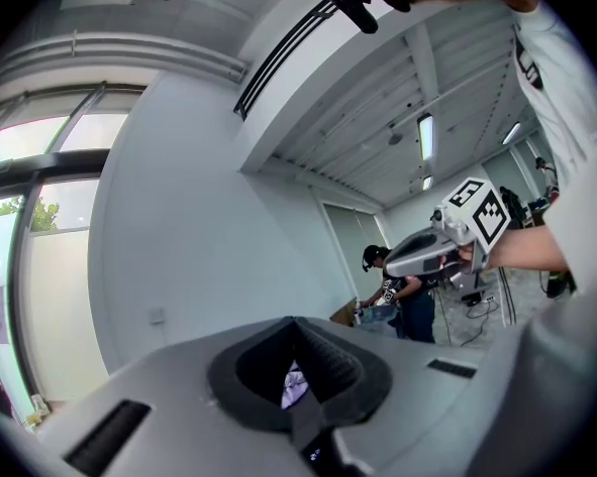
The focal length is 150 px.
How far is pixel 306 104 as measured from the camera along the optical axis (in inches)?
36.49

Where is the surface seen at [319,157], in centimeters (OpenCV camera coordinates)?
(28.9, -110.1, 193.2)

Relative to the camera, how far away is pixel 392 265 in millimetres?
194

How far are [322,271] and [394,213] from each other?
408.0 centimetres

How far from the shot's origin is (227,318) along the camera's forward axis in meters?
0.813

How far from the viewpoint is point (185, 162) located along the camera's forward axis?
0.979 meters

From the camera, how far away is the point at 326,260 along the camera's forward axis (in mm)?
1709

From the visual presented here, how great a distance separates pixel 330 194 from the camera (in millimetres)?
2598

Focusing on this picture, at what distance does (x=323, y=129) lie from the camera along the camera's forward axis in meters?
1.492

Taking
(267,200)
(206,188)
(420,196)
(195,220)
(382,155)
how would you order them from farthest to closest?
(420,196), (382,155), (267,200), (206,188), (195,220)

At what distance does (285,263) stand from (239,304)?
51.8 centimetres

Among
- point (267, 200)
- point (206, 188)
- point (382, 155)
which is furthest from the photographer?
point (382, 155)

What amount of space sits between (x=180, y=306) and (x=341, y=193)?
9.081 feet

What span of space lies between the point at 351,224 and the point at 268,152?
217.5 centimetres

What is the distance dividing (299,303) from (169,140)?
1788 mm

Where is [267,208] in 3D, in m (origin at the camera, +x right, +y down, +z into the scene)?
(-0.294, -0.287, 1.405)

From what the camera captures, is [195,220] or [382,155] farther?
[382,155]

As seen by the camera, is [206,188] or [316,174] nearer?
[206,188]

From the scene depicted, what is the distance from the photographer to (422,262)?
16.7 centimetres

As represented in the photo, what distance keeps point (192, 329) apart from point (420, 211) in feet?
17.796

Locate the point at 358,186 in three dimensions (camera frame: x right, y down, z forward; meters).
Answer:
(1.279, -1.134, 3.077)

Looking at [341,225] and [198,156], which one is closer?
[198,156]

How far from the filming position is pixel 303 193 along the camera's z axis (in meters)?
1.963
